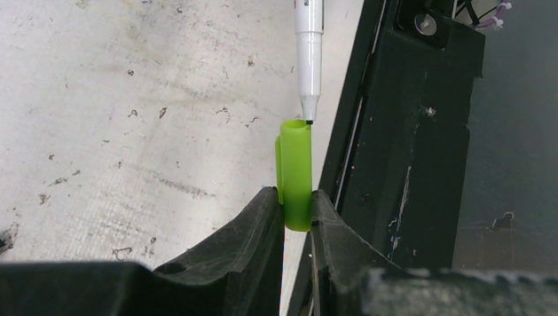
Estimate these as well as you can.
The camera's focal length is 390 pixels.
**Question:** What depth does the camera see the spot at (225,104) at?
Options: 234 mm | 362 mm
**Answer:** 362 mm

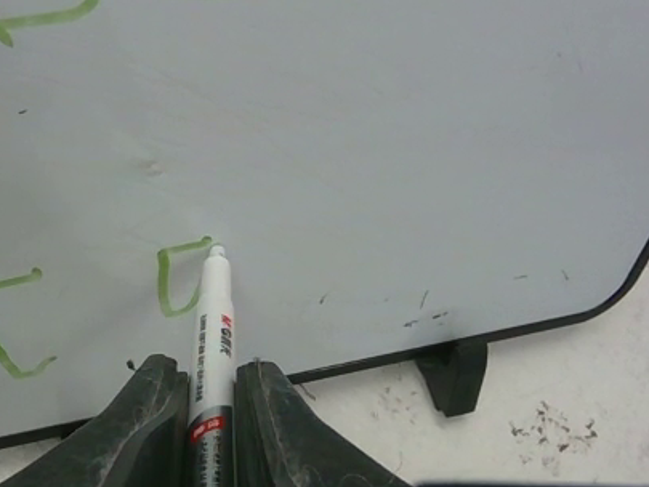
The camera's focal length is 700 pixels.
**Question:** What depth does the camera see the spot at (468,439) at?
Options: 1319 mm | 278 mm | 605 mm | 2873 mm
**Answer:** 278 mm

